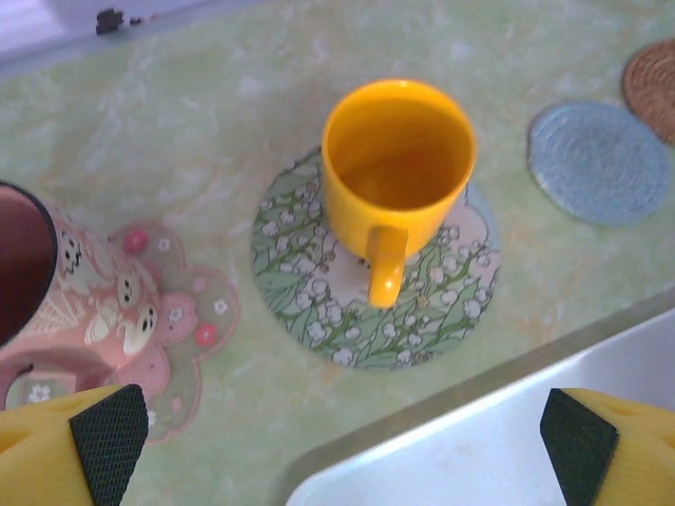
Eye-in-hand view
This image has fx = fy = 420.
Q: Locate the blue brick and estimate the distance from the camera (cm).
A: I can't find the blue brick in this picture.
